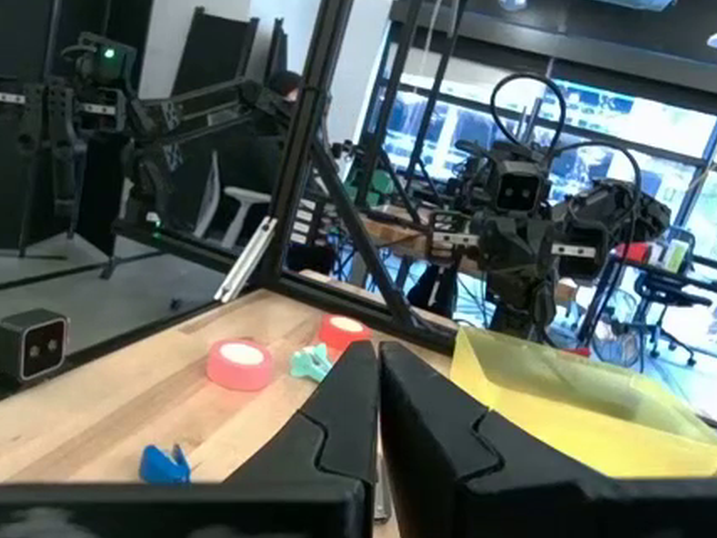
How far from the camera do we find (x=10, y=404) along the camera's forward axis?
1.277 feet

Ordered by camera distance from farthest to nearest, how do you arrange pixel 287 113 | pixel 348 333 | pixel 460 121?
pixel 460 121
pixel 287 113
pixel 348 333

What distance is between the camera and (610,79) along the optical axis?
4071 mm

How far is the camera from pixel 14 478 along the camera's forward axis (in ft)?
1.072

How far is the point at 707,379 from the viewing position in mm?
3638

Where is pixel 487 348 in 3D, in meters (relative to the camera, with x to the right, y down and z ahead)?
(0.162, 0.101, 0.694)

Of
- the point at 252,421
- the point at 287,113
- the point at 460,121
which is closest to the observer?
the point at 252,421

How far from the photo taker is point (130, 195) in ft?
2.904

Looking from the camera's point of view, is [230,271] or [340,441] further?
[230,271]

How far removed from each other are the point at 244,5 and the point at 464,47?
1762 millimetres

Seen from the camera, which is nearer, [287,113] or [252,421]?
[252,421]

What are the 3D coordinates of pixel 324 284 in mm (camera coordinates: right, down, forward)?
(-54, 25, 866)

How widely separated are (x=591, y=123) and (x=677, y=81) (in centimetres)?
59.6

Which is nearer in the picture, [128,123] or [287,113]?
[128,123]

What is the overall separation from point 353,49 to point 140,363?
157.39 inches

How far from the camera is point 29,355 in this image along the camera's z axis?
40.2 centimetres

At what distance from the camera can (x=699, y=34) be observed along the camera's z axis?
3.863 meters

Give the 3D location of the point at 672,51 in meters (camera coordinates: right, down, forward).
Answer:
(2.200, -1.526, 3.925)

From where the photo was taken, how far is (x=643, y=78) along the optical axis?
3999 mm

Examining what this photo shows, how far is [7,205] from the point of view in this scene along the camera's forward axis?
288.3 centimetres

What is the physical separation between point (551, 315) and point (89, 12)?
323.7cm

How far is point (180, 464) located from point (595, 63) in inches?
175.70

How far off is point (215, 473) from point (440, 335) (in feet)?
1.468
